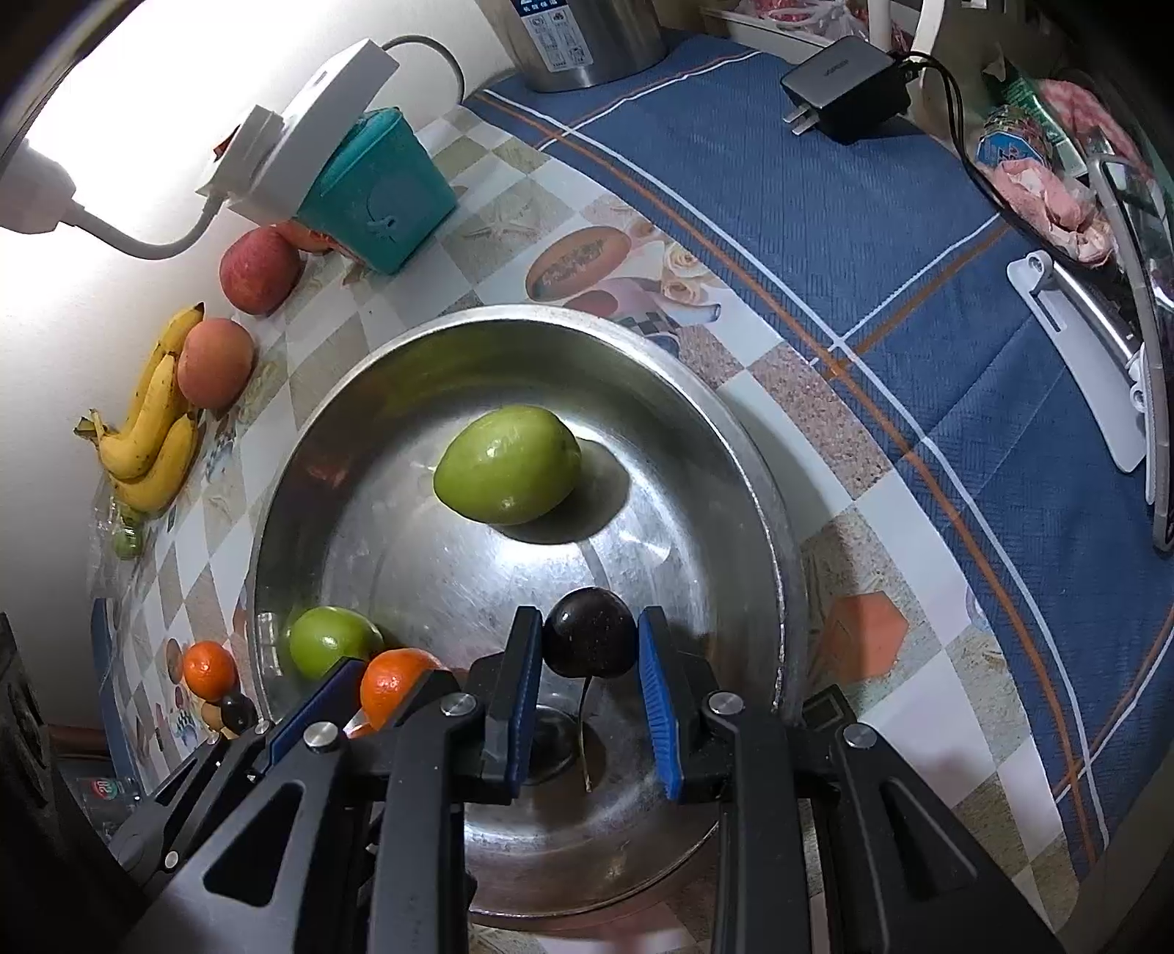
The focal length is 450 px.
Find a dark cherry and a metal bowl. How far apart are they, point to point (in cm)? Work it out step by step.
Dark cherry: pixel (588, 634), depth ≈ 11.6 cm
Metal bowl: pixel (674, 518), depth ≈ 15.0 cm
Offset in the image plane ≈ 4.2 cm
Depth offset = 15.0 - 11.6 = 3.4 cm
Total distance = √(offset in the image plane² + depth offset²) = √(4.2² + 3.4²) = 5.4 cm
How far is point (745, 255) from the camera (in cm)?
16.3
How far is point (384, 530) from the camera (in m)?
0.192
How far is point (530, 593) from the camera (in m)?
0.164
